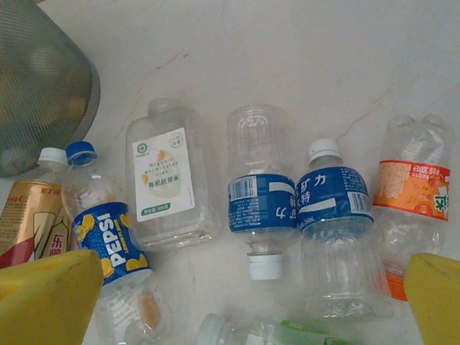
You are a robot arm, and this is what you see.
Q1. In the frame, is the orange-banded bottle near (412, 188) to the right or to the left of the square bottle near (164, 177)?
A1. Right

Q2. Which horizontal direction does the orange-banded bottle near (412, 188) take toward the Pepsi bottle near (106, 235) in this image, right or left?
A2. Left

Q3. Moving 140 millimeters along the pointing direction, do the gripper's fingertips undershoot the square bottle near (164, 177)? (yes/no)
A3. Yes

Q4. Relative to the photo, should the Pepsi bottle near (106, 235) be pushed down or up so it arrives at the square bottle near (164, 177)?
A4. Up

